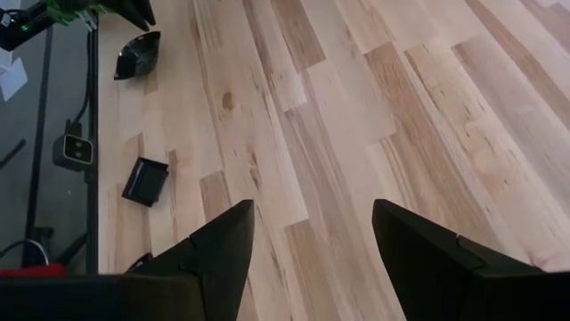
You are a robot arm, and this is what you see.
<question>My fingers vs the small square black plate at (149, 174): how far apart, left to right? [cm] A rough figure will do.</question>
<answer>Left: 21 centimetres</answer>
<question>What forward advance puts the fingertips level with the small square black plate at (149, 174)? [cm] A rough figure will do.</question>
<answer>28 centimetres</answer>
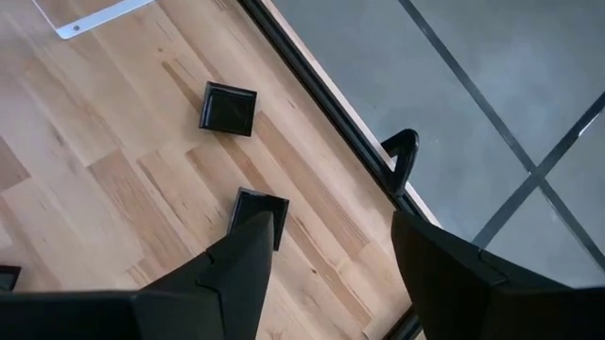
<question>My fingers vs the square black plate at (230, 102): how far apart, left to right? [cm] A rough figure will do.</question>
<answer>Left: 11 centimetres</answer>
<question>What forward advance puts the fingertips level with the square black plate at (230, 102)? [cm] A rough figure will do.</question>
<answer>29 centimetres</answer>
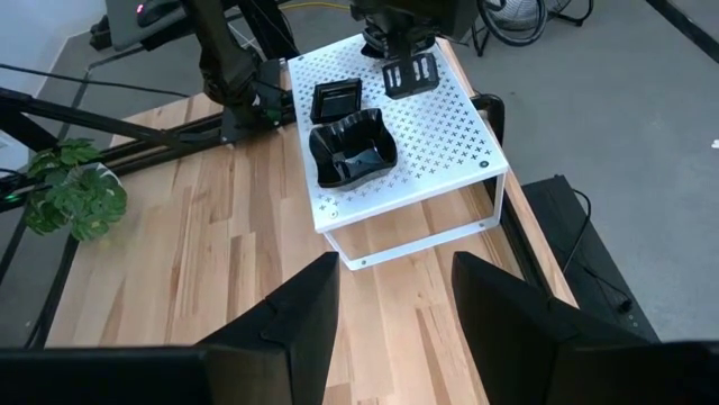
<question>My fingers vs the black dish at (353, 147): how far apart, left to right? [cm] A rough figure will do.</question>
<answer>Left: 3 centimetres</answer>
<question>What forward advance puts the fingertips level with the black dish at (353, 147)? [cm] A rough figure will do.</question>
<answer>33 centimetres</answer>
